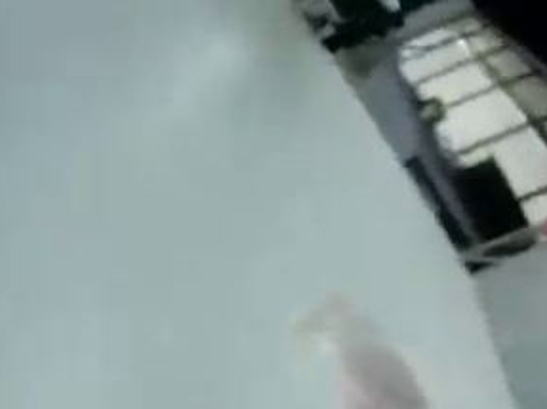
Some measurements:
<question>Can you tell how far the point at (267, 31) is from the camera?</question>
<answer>About 17.2 in</answer>
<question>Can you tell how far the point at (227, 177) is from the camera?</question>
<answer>About 9.3 in</answer>
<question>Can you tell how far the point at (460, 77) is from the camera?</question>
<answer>About 188.8 in</answer>
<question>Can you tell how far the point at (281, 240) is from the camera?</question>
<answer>About 9.9 in</answer>
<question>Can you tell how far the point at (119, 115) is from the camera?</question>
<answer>About 7.1 in</answer>
